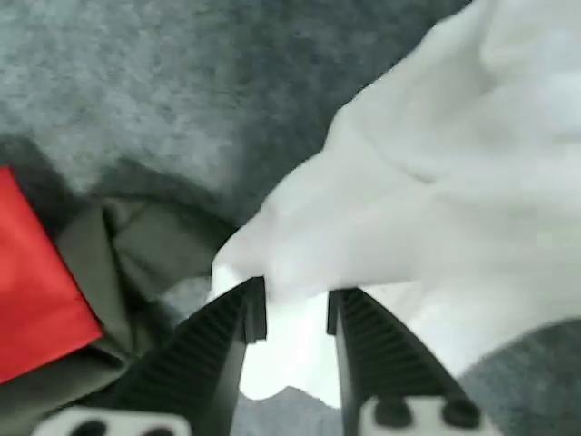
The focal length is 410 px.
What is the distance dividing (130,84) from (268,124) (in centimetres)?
5.5

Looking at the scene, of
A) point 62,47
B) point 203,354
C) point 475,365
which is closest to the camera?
point 203,354

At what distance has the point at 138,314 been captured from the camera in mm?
174

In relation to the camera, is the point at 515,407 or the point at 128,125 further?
the point at 515,407

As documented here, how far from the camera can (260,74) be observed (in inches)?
6.08

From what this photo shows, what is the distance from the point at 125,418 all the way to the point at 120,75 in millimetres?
127

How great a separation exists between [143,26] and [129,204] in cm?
6.5

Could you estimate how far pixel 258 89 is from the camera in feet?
0.51

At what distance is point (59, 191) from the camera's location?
0.17 meters

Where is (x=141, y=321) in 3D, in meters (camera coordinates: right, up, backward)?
(-0.062, -0.043, -0.174)

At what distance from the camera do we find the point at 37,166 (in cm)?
16.9

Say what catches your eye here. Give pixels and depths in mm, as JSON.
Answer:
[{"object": "red shirt", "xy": [35, 291], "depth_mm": 155}]

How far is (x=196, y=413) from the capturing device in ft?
0.26

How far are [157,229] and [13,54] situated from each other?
86 millimetres

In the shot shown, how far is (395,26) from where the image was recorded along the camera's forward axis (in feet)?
0.48

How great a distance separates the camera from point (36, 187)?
0.17 metres

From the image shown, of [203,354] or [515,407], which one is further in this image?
[515,407]

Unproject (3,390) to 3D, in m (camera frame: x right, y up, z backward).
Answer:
(-0.105, -0.063, -0.150)
